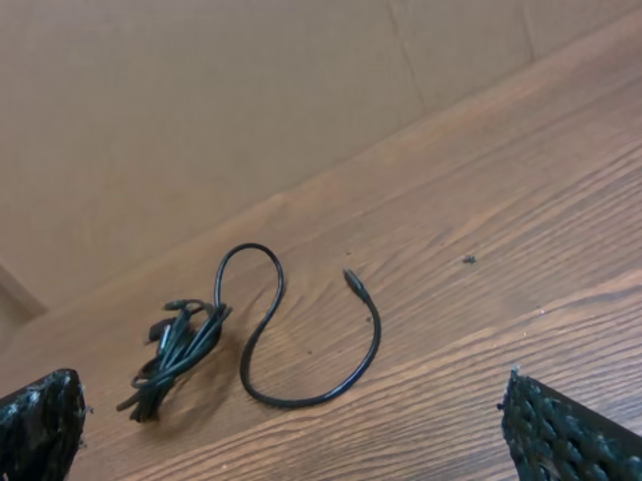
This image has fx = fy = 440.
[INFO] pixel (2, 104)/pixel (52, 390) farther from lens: Pixel (2, 104).
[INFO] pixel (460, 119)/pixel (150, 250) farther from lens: Pixel (150, 250).
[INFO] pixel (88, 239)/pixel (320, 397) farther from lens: Pixel (88, 239).
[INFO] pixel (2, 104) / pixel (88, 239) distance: 21.1cm.
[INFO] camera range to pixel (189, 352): 31.9cm.
